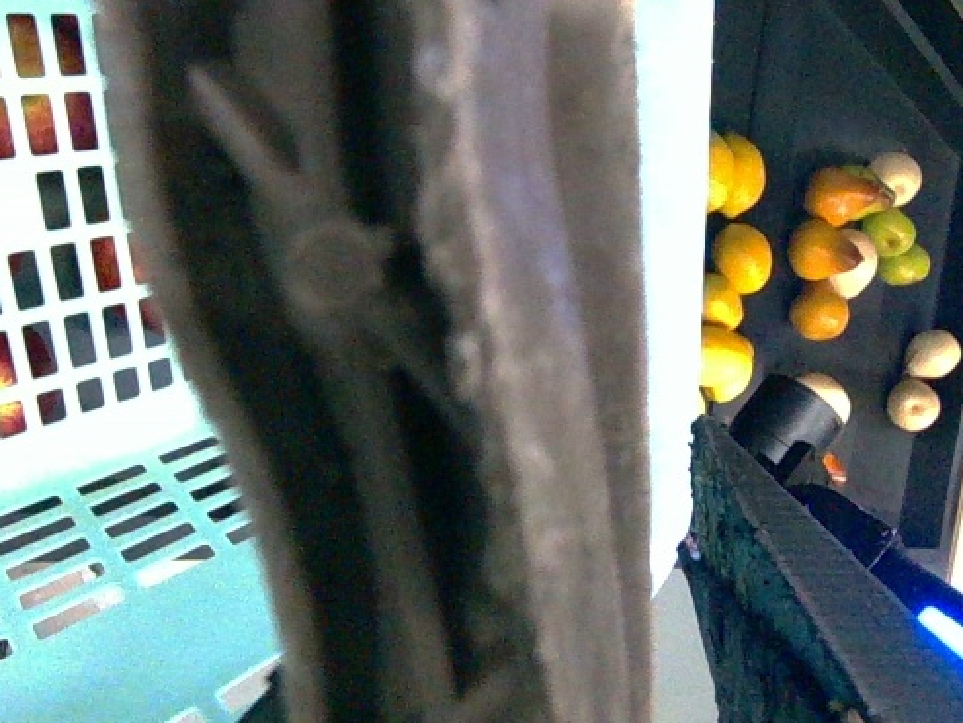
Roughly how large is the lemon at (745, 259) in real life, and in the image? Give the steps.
Real span ≈ 7.4 cm
Endpoints: (719, 233), (766, 280)
Apparent span = sqrt((766 - 719)^2 + (280 - 233)^2) = 66 px
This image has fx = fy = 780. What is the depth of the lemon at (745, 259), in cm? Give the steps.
Depth = focal length * real span / apparent span = 780 * 7.4 / 66 = 87.5 cm
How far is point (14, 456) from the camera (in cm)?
28.6
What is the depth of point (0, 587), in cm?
24.6
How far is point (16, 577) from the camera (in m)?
0.250
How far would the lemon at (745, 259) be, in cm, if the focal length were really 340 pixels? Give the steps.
Depth = focal length * real span / apparent span = 340 * 7.4 / 66 = 38.1 cm
